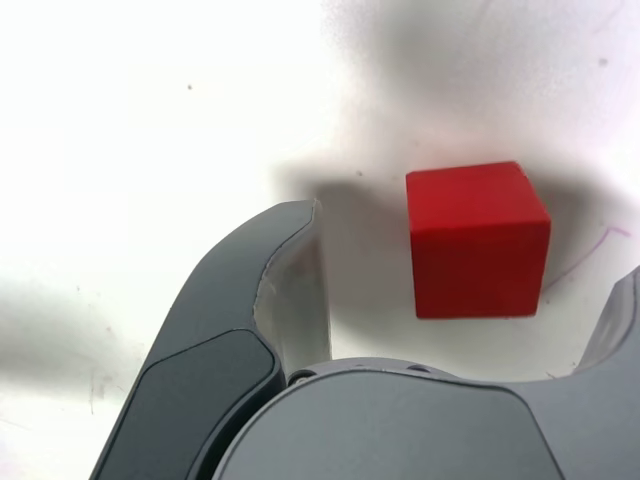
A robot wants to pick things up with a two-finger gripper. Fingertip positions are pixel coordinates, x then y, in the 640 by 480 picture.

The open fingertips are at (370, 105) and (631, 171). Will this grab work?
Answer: No

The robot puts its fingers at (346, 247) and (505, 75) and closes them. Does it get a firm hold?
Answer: No

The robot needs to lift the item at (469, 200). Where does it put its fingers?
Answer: [[383, 230], [555, 220]]

